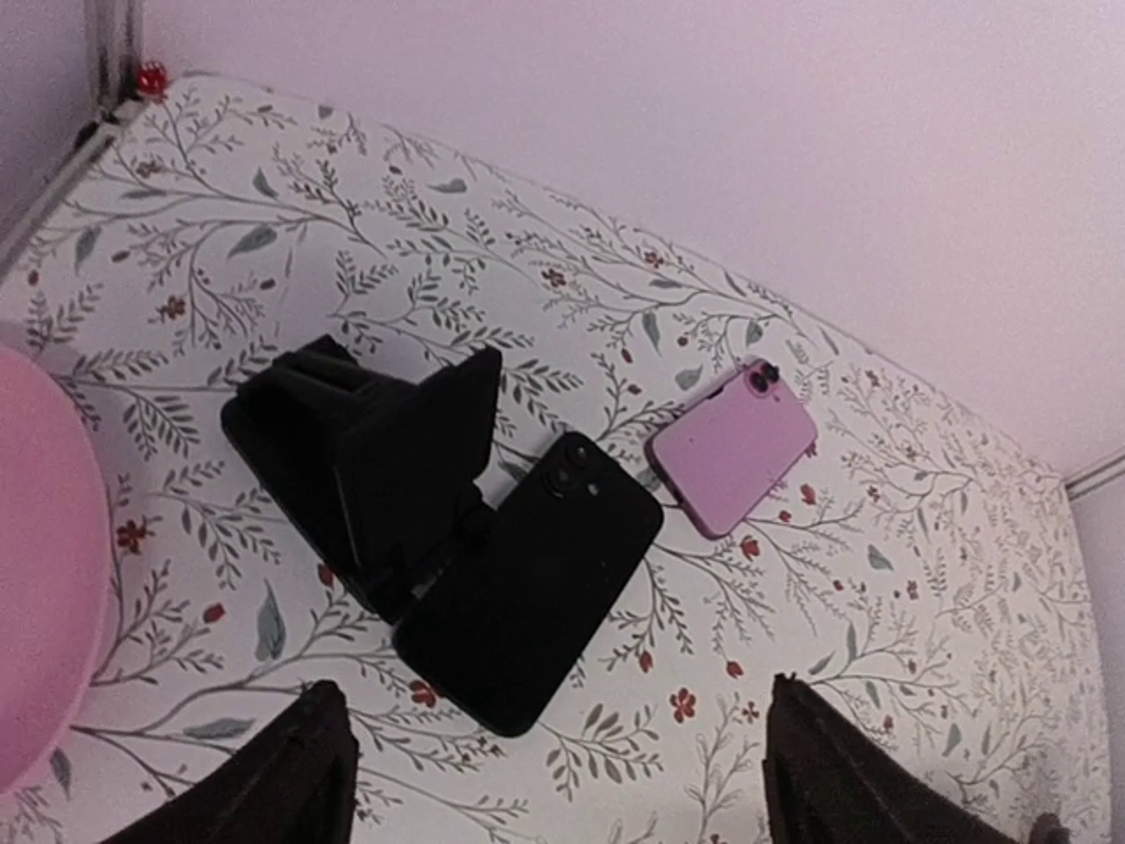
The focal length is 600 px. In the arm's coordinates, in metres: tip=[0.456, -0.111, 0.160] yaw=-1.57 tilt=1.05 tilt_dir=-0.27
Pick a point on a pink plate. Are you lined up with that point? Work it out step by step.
Pink plate: pixel (53, 493)
Going straight down, the gripper lands at: (394, 721)
Error right in the image ≈ -0.154 m
Error up in the image ≈ 0.060 m
Image right, in the arm's axes = (cos(yaw), sin(yaw)) = (cos(-1.57), sin(-1.57)) = (0.001, -1.000)
Image up, in the arm's axes = (-sin(yaw), cos(yaw)) = (1.000, 0.001)
Move = error right × image right + error up × image up = -0.154 × (0.001, -1.000) + 0.060 × (1.000, 0.001) = (0.060, 0.154) m
Goal = tip + move = (0.456, -0.111) + (0.060, 0.154) = (0.516, 0.043) m
Distance to move = √(0.060² + 0.154²) = 0.165 m
Lined up (within 0.02 m)? 0.165 ≥ 0.02, so no
